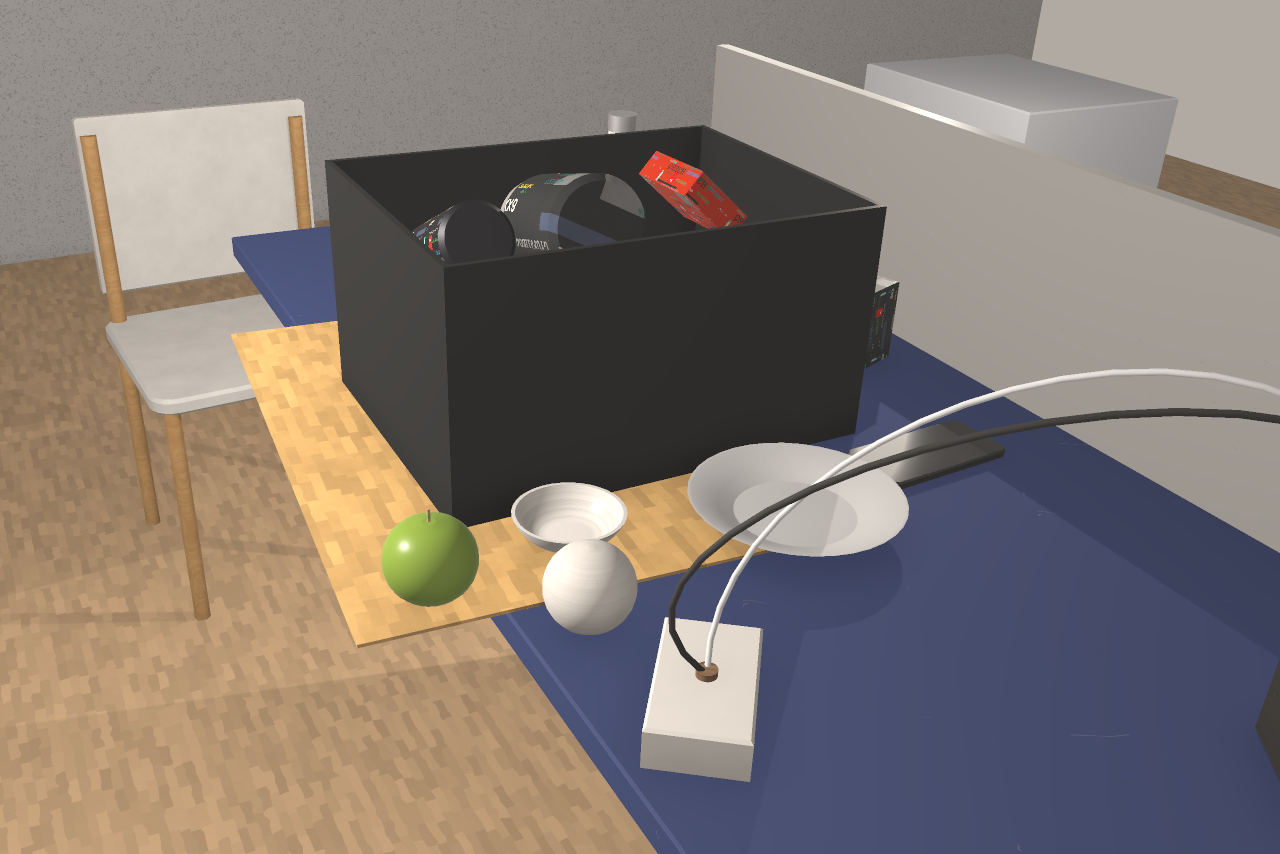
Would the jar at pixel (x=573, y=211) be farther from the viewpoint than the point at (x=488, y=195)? No.
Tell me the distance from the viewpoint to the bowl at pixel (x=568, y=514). Around 38.4 inches.
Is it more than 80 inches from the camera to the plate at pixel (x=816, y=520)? No.
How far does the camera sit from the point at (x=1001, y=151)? Around 52.7 inches.
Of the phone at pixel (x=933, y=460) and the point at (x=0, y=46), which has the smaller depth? The phone at pixel (x=933, y=460).
